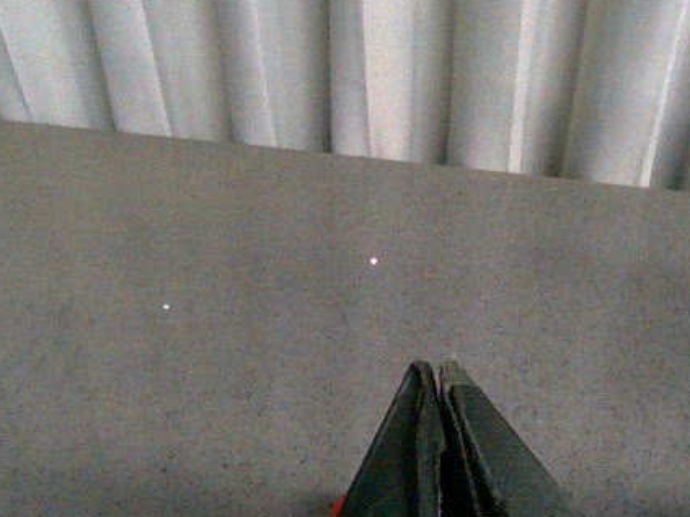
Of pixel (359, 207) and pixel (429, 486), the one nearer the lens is pixel (429, 486).
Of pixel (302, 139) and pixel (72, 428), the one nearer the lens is pixel (72, 428).
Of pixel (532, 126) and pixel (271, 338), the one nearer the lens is pixel (271, 338).
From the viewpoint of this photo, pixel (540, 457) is 39 cm away.
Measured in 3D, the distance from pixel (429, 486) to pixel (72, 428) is 40 cm.
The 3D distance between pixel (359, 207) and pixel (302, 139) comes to 15 cm.
